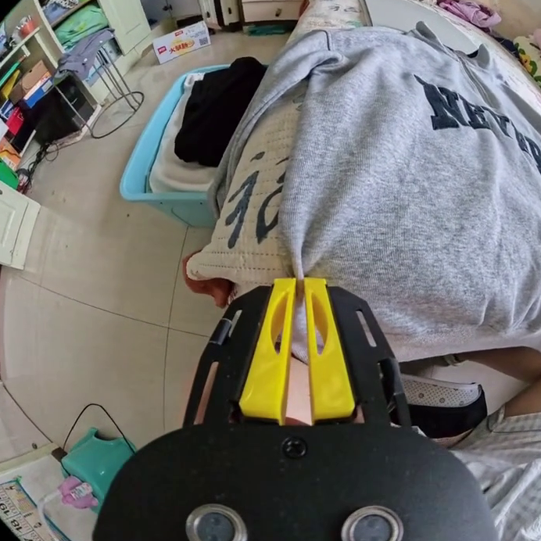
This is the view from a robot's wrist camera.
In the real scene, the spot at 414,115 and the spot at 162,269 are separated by 77.5 cm, point to point.
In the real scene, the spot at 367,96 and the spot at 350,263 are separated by 19.0 cm, point to point.
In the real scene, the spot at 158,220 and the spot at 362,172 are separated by 78.5 cm, point to point.
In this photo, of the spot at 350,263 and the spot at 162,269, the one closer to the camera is the spot at 350,263.
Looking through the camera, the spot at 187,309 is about 67.9 cm away.
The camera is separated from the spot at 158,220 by 75.6 cm.
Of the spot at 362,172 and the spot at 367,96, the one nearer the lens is the spot at 362,172.
